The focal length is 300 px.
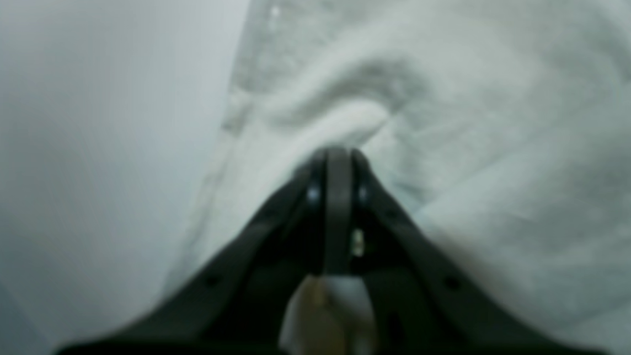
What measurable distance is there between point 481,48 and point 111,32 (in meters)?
0.152

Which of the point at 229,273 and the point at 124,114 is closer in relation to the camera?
the point at 229,273

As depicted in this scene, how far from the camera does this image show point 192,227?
14.6 cm

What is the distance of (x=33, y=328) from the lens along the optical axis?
0.632 ft

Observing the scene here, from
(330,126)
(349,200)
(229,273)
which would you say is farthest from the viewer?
(330,126)

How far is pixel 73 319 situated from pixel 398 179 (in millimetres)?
204

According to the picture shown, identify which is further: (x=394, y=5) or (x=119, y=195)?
(x=119, y=195)

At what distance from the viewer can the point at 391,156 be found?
5.11 inches

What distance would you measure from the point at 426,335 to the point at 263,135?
0.332ft

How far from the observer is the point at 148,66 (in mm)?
133

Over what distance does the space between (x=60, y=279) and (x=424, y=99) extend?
217 millimetres

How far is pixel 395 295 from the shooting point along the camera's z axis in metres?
0.074

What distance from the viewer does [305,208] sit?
0.093 m

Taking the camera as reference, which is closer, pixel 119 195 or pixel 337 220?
pixel 337 220

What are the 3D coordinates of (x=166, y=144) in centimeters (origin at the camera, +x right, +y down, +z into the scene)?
(-6.6, -1.5, 13.8)

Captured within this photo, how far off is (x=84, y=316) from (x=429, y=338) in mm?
202

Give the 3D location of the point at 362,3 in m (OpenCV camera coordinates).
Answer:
(0.018, -0.065, 0.113)

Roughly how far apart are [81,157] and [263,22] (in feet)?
0.366

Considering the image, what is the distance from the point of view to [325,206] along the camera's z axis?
9.4cm

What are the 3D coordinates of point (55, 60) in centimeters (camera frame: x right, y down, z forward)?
(-11.8, -5.3, 14.3)

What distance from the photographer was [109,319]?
0.563 feet

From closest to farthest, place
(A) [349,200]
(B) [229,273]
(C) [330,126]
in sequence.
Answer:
1. (B) [229,273]
2. (A) [349,200]
3. (C) [330,126]

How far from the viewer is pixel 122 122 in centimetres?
14.2
